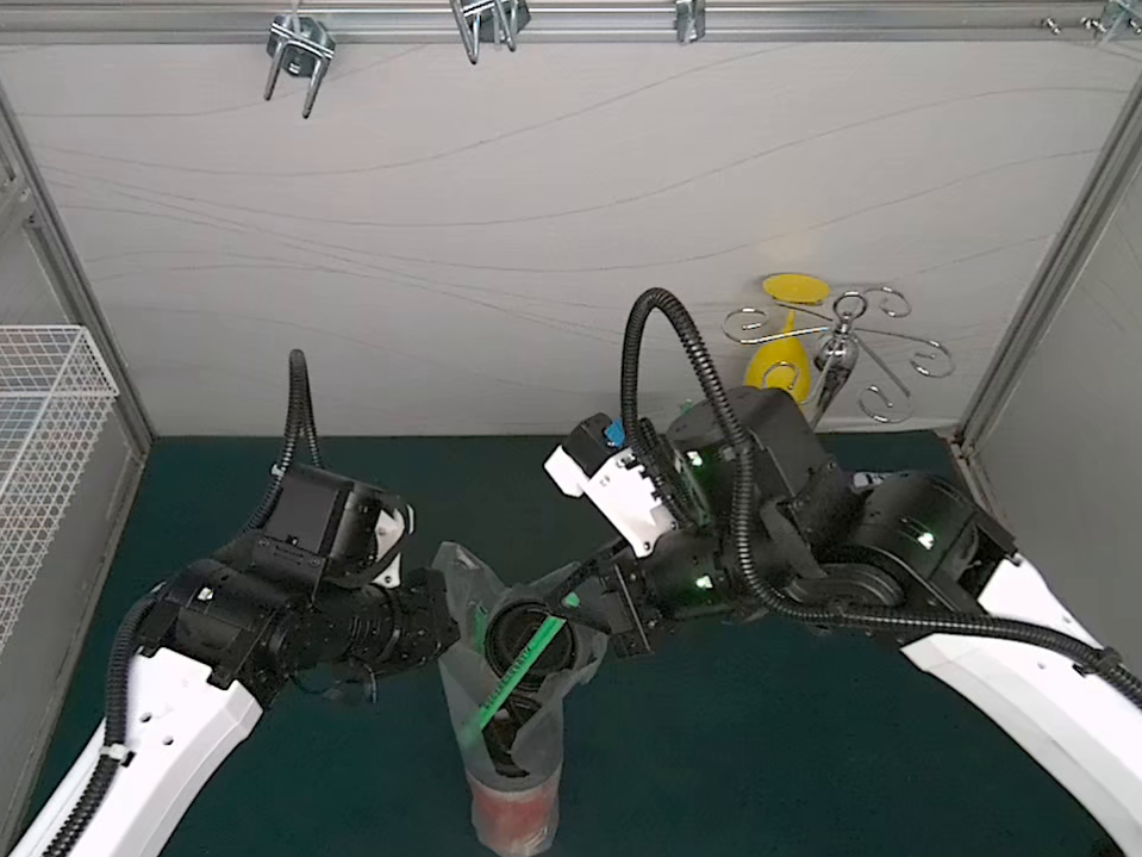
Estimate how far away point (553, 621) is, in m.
0.629
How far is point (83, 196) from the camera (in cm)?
98.3
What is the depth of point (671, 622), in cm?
55.3
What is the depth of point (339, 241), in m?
1.038
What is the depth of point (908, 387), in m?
0.894
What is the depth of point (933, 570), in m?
0.422
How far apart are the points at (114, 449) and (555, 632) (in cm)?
86.8
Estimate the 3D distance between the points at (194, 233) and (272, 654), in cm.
71.6
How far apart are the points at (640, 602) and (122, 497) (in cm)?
93.8
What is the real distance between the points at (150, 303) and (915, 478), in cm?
95.8
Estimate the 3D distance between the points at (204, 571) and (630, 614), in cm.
25.2
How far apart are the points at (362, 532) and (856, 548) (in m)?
0.301
